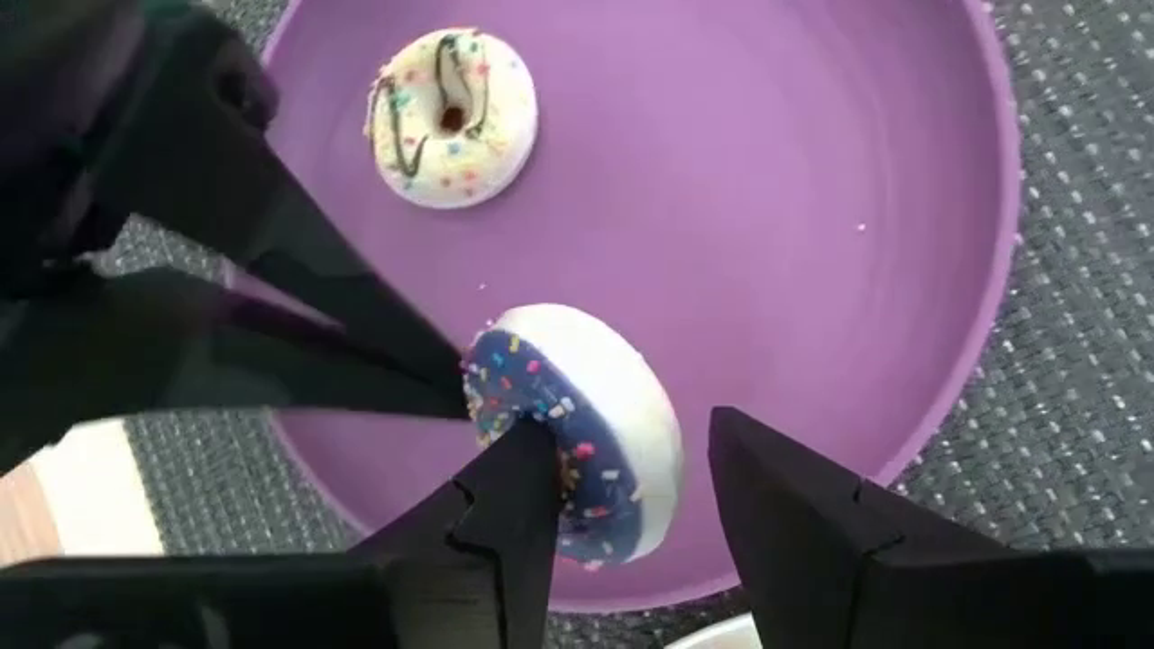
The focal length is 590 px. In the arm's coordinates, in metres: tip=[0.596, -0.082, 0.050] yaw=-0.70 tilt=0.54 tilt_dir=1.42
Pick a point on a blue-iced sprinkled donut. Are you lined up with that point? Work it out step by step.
Blue-iced sprinkled donut: pixel (554, 370)
Going straight down, the gripper lands at: (634, 428)
Error right in the image ≈ -0.008 m
Error up in the image ≈ 0.011 m
Image right, in the arm's axes = (cos(yaw), sin(yaw)) = (cos(-0.70), sin(-0.70)) = (0.765, -0.644)
Image up, in the arm's axes = (-sin(yaw), cos(yaw)) = (0.644, 0.765)
Move = error right × image right + error up × image up = -0.008 × (0.765, -0.644) + 0.011 × (0.644, 0.765) = (0.001, 0.014) m
Target = tip + move = (0.596, -0.082) + (0.001, 0.014) = (0.597, -0.068) m
Distance to move = √(0.001² + 0.014²) = 0.014 m
Lined up (within 0.02 m)? 0.014 < 0.02, so yes
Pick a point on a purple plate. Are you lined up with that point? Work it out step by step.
Purple plate: pixel (760, 204)
Going straight down, the gripper lands at: (634, 428)
Error right in the image ≈ 0.024 m
Error up in the image ≈ 0.053 m
Image right, in the arm's axes = (cos(yaw), sin(yaw)) = (cos(-0.70), sin(-0.70)) = (0.765, -0.644)
Image up, in the arm's axes = (-sin(yaw), cos(yaw)) = (0.644, 0.765)
Move = error right × image right + error up × image up = 0.024 × (0.765, -0.644) + 0.053 × (0.644, 0.765) = (0.052, 0.025) m
Target = tip + move = (0.596, -0.082) + (0.052, 0.025) = (0.648, -0.057) m
Distance to move = √(0.052² + 0.025²) = 0.058 m
Lined up (within 0.02 m)? 0.058 ≥ 0.02, so no
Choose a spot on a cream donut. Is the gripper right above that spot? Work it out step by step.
Cream donut: pixel (451, 125)
Going straight down, the gripper lands at: (634, 428)
Error right in the image ≈ -0.055 m
Error up in the image ≈ 0.078 m
Image right, in the arm's axes = (cos(yaw), sin(yaw)) = (cos(-0.70), sin(-0.70)) = (0.765, -0.644)
Image up, in the arm's axes = (-sin(yaw), cos(yaw)) = (0.644, 0.765)
Move = error right × image right + error up × image up = -0.055 × (0.765, -0.644) + 0.078 × (0.644, 0.765) = (0.008, 0.095) m
Target = tip + move = (0.596, -0.082) + (0.008, 0.095) = (0.604, 0.013) m
Distance to move = √(0.008² + 0.095²) = 0.095 m
Lined up (within 0.02 m)? 0.095 ≥ 0.02, so no
